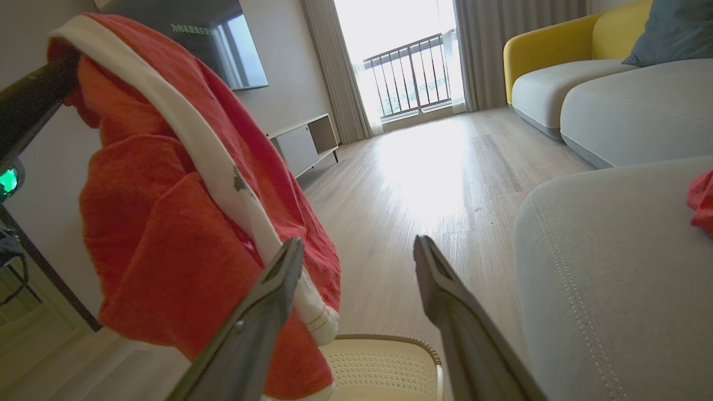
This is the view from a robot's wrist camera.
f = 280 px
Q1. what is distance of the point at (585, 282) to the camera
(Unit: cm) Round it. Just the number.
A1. 29

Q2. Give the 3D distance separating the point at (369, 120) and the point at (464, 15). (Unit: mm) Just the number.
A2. 1461

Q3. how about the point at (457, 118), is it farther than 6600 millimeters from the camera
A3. no

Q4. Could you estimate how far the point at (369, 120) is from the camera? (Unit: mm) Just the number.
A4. 3435

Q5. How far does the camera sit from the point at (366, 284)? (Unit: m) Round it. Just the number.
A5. 0.95

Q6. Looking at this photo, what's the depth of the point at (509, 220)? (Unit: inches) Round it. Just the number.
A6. 41

